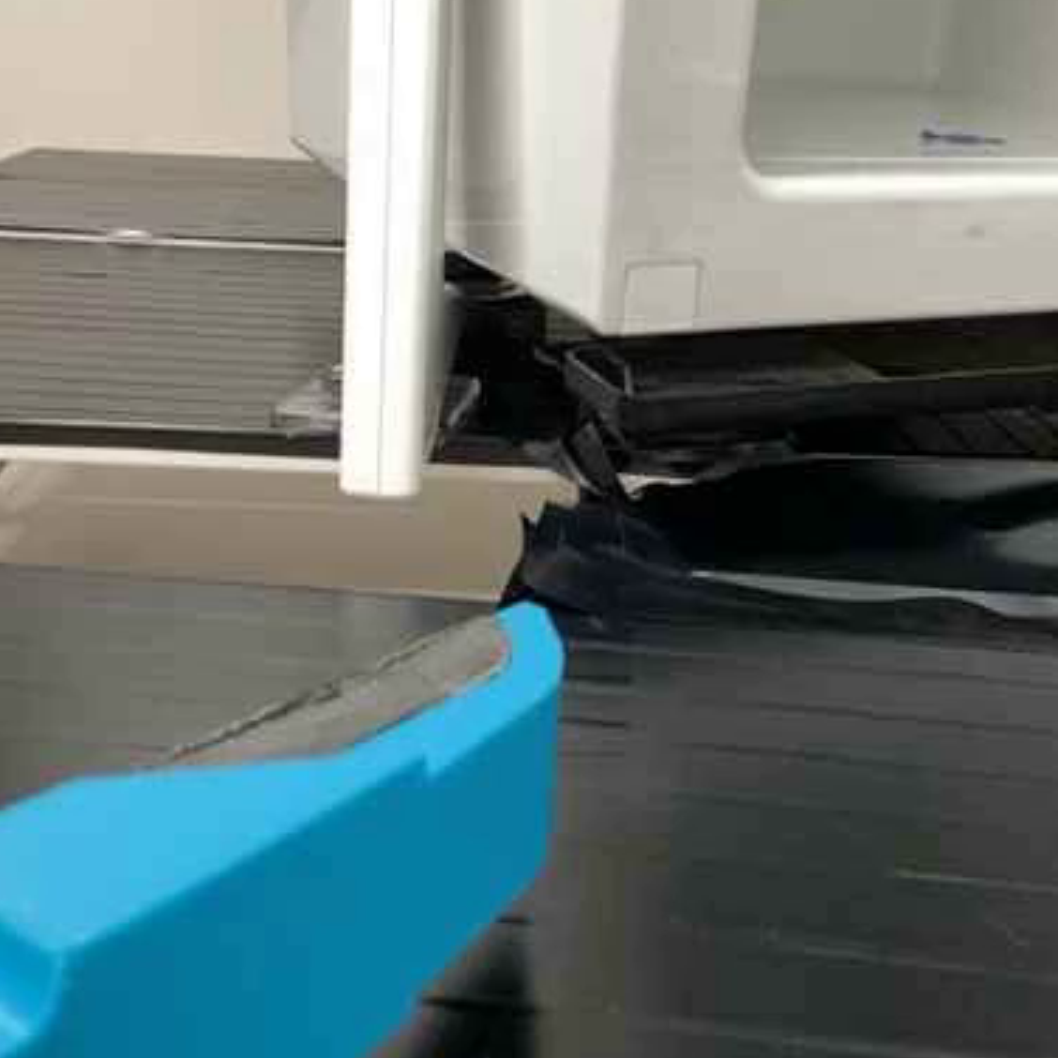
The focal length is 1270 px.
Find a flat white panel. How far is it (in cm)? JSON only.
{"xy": [400, 167], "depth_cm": 27.7}
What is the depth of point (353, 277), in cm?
28.1
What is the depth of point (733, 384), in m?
0.31
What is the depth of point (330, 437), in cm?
36.2
